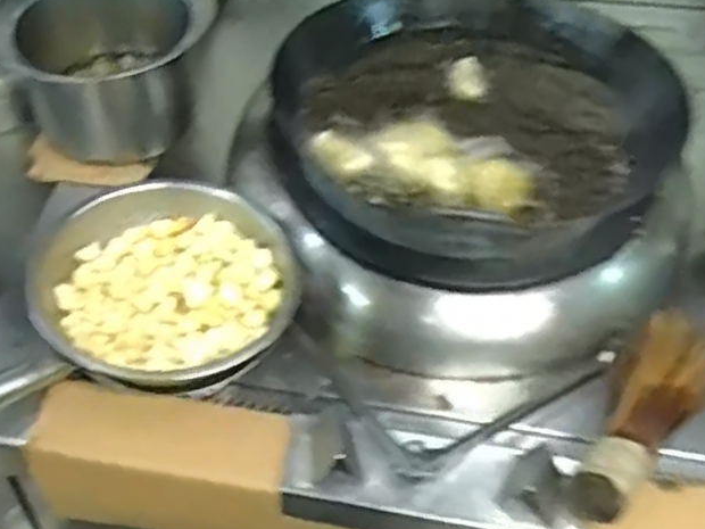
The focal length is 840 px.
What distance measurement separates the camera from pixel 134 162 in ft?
3.571

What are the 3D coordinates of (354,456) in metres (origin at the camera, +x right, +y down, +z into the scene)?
(-0.001, 0.181, 0.802)

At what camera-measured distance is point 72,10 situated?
1.103 m

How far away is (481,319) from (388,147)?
1.017 feet

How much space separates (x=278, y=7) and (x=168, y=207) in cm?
68.4

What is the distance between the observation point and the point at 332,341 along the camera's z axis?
3.385 feet

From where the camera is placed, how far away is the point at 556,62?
1.029 m

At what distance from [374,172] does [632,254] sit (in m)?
0.323

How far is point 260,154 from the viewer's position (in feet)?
3.469

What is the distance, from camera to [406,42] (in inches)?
42.68

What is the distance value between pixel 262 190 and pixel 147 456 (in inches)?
14.28

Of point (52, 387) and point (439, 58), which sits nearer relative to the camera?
point (52, 387)

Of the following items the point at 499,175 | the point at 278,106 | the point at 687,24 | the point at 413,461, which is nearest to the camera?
the point at 413,461

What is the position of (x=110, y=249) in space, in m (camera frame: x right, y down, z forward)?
(-0.282, -0.018, 0.944)

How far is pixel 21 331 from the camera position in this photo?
35.31 inches

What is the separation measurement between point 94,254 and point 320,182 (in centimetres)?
27.4

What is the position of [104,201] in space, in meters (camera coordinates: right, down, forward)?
(-0.289, -0.073, 0.941)

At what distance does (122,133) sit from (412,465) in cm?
57.1

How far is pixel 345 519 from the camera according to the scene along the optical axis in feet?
2.613

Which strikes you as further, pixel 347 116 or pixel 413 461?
pixel 347 116

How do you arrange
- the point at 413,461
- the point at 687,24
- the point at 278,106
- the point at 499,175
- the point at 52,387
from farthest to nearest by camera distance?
1. the point at 687,24
2. the point at 278,106
3. the point at 499,175
4. the point at 52,387
5. the point at 413,461

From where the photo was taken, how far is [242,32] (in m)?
1.525

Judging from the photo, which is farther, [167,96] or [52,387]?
[167,96]
